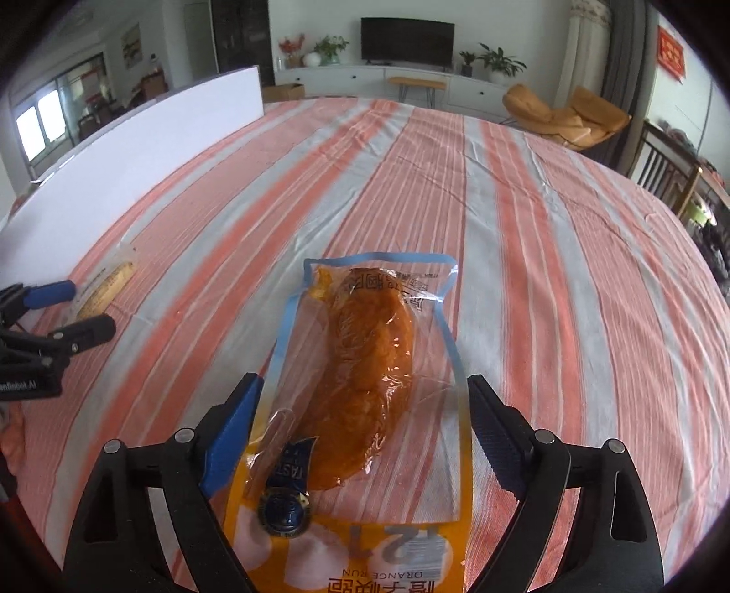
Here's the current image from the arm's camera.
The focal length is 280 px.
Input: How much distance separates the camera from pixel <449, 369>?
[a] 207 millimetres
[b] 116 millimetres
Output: b
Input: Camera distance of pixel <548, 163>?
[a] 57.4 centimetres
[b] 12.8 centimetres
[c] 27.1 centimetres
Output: c
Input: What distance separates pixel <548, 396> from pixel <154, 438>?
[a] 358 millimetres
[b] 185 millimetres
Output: b
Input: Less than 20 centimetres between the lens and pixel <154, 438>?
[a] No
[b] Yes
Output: b
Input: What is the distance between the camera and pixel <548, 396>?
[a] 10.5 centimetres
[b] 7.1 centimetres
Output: a
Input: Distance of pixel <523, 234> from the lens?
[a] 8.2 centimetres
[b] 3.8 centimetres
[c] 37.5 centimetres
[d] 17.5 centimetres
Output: d
